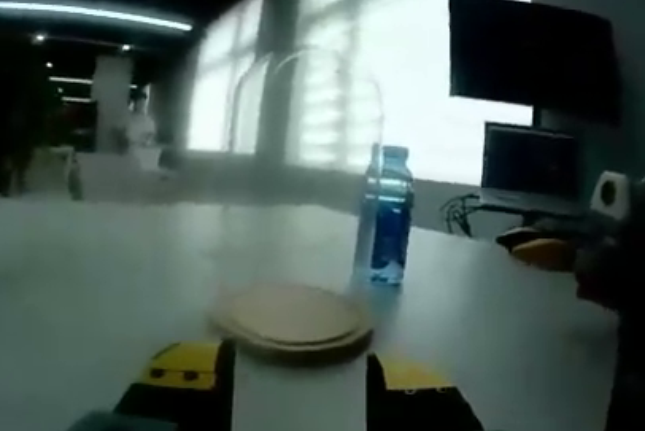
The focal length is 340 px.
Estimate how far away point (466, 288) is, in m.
0.51
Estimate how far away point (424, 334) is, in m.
0.34
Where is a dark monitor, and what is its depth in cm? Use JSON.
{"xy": [532, 161], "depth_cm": 89.5}
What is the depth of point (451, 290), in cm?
49.5
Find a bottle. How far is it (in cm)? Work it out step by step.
Location: (394, 201)
Endpoints: (386, 283), (400, 146)
Span in pixels = √((400 − 386)² + (283 − 146)²) = 138 px
Actual span ≈ 21.2 cm
Depth = focal length × actual span / span in pixels = 340 × 21.2 / 138 = 52.2 cm
